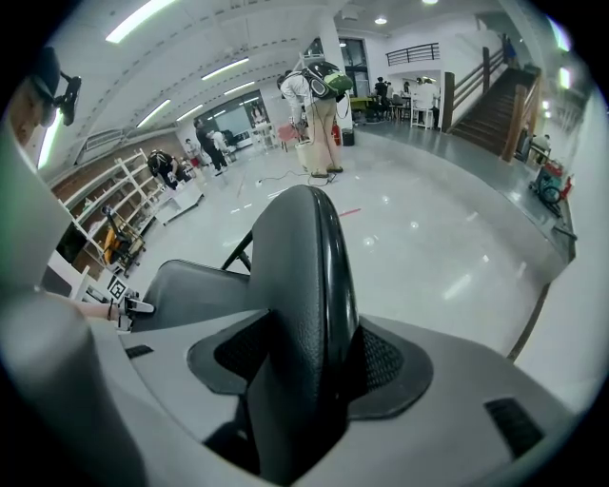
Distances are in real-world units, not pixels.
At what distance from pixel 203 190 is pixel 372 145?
368.5 centimetres

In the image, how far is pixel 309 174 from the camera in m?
1.897

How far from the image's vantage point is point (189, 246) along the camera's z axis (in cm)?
142.9

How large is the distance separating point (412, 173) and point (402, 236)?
1.118 m

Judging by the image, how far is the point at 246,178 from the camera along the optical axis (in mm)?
2469

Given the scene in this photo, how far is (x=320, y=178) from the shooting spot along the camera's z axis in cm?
174.5

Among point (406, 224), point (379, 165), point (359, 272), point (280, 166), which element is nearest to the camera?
point (359, 272)

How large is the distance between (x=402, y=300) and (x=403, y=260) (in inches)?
10.34

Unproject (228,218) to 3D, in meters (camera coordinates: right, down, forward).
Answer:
(-0.958, -0.283, 1.606)

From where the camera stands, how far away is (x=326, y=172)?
169.1cm

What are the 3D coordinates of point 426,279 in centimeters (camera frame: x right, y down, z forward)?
(69.0, 21.9, 68.5)

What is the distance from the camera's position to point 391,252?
858mm

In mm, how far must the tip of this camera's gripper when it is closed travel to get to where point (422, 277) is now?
912

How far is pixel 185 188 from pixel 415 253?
3.307m

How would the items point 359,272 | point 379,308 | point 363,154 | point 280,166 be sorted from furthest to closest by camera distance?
point 280,166, point 363,154, point 359,272, point 379,308

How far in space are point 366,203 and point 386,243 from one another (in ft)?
1.572

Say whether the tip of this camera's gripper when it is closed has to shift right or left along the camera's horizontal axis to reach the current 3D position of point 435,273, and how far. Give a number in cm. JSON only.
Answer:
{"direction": "right", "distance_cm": 76.9}

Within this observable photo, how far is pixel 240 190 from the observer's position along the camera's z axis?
211.3cm

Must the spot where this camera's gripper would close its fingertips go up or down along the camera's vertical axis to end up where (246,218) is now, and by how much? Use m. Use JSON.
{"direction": "up", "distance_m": 0.309}

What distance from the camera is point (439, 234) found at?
843 millimetres

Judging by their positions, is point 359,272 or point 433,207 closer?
point 359,272

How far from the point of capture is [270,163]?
2788 millimetres

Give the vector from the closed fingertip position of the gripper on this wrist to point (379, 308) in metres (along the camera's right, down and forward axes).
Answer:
(0.376, 0.295, 0.558)

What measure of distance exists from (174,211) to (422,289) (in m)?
3.658

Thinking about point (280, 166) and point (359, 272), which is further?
point (280, 166)

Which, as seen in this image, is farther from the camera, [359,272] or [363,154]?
[363,154]

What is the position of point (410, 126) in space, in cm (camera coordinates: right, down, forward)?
(224.9, -252.0, 225.1)
